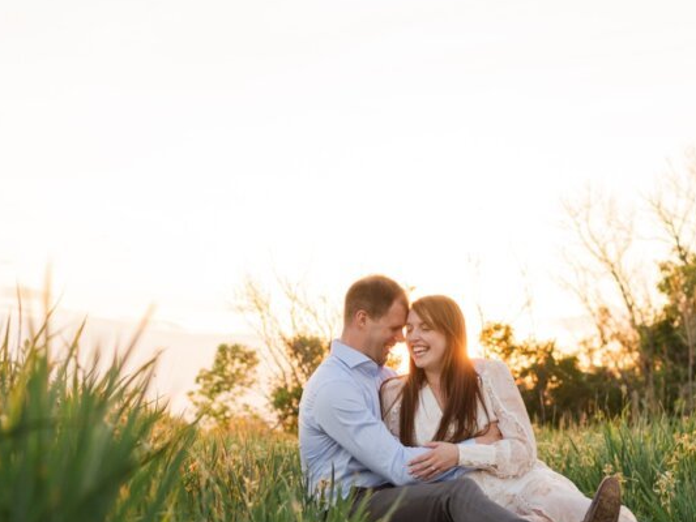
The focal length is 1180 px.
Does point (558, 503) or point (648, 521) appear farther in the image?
point (648, 521)

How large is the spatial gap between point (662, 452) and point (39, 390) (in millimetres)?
5682

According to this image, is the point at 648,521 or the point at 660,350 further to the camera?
the point at 660,350

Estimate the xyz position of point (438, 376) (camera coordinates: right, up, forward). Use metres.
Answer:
(0.46, -0.59, 6.08)

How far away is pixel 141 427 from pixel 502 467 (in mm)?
3080

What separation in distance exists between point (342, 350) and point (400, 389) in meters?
0.42

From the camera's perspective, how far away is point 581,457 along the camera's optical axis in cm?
799

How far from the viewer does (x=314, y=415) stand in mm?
5975

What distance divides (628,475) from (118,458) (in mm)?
5392

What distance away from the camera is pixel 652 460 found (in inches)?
291

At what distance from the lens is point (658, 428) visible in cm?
802

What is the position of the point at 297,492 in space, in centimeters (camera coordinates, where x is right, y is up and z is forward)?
(-24, -112, 563)

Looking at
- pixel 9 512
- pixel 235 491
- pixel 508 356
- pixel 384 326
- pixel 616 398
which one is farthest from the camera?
pixel 616 398

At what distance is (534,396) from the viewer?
54.0 feet

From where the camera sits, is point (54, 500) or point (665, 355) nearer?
point (54, 500)

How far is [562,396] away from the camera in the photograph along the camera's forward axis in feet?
58.8

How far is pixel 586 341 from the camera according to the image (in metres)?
18.8

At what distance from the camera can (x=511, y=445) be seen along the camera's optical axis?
19.2ft

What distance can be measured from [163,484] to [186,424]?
0.81 metres

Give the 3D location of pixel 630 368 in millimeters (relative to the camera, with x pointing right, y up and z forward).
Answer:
(4375, -1690, 18734)

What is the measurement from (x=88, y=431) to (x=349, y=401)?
11.1 feet

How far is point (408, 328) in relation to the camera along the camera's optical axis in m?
6.04

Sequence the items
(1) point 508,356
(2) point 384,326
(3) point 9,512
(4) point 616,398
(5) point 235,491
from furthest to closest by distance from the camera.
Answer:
(4) point 616,398 > (1) point 508,356 > (2) point 384,326 > (5) point 235,491 > (3) point 9,512
